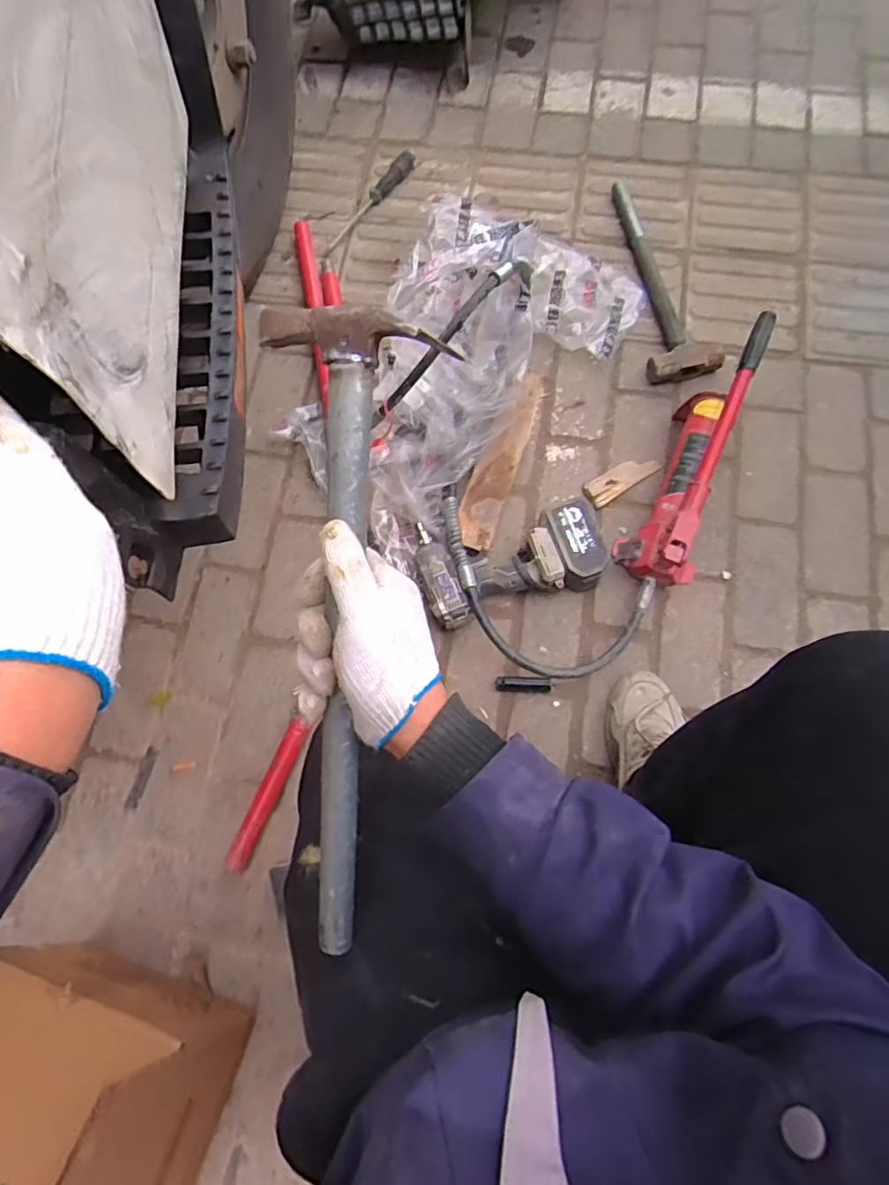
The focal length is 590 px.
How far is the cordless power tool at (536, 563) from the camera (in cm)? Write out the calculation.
Edges: (417, 577), (598, 526)
True span across the line of sight ≈ 27.2 cm
Span in pixels = √((598 − 417)² + (577 − 526)²) = 188 px
Distance from the camera = focal length × true span / span in pixels = 590 × 27.2 / 188 = 85.4 cm
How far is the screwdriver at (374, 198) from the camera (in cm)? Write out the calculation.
Edges: (412, 152), (326, 259)
True span across the line of sight ≈ 25.1 cm
Span in pixels = √((412 − 326)² + (259 − 152)²) = 137 px
Distance from the camera = focal length × true span / span in pixels = 590 × 25.1 / 137 = 108.1 cm
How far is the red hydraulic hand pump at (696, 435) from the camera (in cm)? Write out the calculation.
Edges: (764, 310), (674, 585)
True span across the line of sight ≈ 41.5 cm
Span in pixels = √((764 − 674)² + (585 − 310)²) = 289 px
Distance from the camera = focal length × true span / span in pixels = 590 × 41.5 / 289 = 84.7 cm
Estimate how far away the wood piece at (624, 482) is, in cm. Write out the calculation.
Edges: (591, 503), (655, 460)
True span across the line of sight ≈ 11.8 cm
Span in pixels = √((655 − 591)² + (503 − 460)²) = 77 px
Distance from the camera = focal length × true span / span in pixels = 590 × 11.8 / 77 = 90.4 cm
